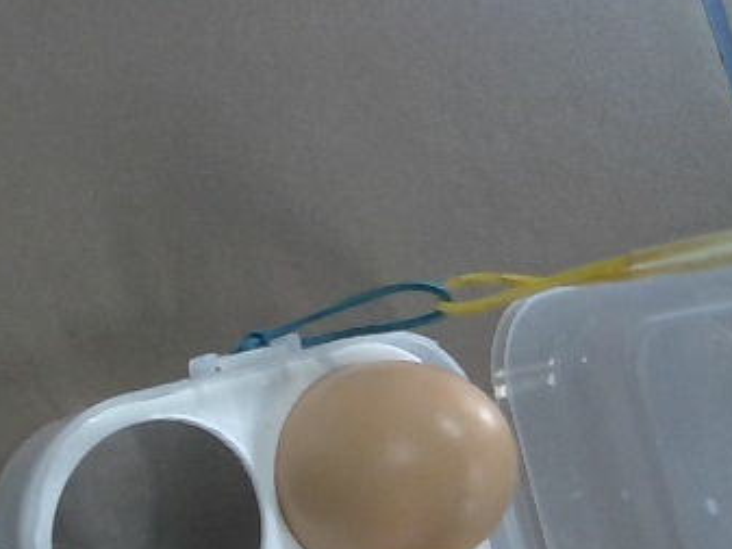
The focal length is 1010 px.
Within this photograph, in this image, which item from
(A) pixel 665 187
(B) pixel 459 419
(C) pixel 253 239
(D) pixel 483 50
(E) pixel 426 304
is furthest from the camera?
(A) pixel 665 187

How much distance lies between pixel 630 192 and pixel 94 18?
0.171 m

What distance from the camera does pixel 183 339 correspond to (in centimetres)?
22.5

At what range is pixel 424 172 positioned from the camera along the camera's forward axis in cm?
27.4

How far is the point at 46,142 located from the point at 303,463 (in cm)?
9.0

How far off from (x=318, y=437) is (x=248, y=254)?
0.061m

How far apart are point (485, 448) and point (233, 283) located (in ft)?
0.247

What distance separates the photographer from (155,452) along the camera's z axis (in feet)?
0.685

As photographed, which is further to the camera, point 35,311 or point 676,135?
point 676,135

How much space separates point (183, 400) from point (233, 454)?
1.6 centimetres

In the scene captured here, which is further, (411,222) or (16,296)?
(411,222)

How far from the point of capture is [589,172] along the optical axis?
1.015 ft

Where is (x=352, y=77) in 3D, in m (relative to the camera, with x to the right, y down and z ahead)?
(-0.004, -0.052, 0.266)

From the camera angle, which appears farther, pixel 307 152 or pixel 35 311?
pixel 307 152

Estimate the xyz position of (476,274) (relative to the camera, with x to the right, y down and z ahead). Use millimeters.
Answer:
(29, 0, 274)

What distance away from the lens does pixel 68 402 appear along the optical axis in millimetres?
207

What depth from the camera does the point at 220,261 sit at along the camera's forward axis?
0.768 feet

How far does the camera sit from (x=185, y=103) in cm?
23.7

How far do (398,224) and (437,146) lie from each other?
2.7 centimetres

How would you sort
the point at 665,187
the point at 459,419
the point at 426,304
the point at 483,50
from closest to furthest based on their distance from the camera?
the point at 459,419
the point at 426,304
the point at 483,50
the point at 665,187

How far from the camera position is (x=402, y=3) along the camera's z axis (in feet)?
0.921

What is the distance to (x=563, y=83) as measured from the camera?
31.0 cm

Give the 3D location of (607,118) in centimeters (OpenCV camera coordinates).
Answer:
(7.3, -4.8, 31.8)
